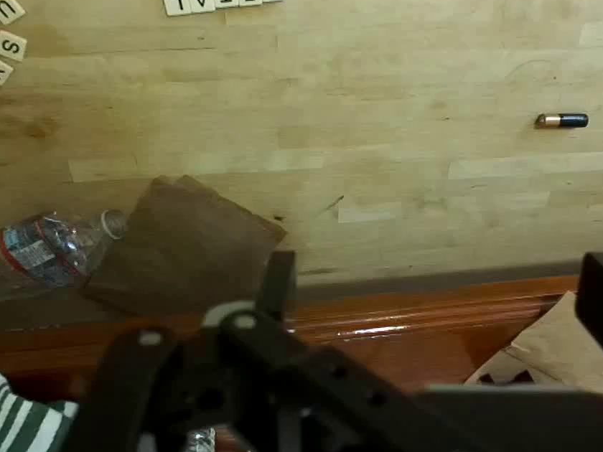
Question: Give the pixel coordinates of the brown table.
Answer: (403, 335)

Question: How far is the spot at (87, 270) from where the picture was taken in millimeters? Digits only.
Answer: 515

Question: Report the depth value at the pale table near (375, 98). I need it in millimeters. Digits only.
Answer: 484

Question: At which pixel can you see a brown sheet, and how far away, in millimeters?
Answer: (189, 242), 533 mm

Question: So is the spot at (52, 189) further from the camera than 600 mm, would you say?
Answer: no

